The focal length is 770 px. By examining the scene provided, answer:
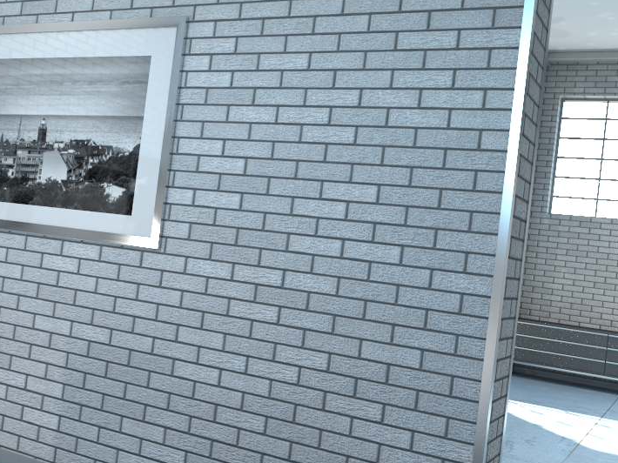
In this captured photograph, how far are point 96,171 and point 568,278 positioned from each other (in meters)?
7.39

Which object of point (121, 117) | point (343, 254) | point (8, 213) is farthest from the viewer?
point (8, 213)

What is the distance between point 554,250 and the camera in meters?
9.63

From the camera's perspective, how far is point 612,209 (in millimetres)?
9559

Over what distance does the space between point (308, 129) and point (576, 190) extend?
24.7 ft

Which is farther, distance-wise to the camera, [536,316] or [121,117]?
[536,316]

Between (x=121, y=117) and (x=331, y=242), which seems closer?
(x=331, y=242)

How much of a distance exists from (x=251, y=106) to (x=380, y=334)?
1.06 metres

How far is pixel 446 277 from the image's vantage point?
2.72m

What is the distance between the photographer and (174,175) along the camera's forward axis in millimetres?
3293

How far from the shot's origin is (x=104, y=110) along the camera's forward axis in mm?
3481

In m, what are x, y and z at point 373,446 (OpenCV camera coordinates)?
(0.23, 0.78, 2.80)

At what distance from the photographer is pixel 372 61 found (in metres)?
2.92

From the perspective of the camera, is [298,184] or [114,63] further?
[114,63]

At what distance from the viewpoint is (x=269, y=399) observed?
3.00 m

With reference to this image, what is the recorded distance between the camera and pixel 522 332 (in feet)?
30.2

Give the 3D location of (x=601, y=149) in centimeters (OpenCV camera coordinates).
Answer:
(362, -102, 967)

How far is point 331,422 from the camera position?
288cm

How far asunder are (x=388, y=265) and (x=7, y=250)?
1965mm

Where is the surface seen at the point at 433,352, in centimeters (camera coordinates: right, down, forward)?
(44, 43, 272)

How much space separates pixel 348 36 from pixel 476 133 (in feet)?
2.12

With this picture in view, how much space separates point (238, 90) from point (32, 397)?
1721 mm

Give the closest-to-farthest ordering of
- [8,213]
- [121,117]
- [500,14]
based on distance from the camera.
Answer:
[500,14] < [121,117] < [8,213]
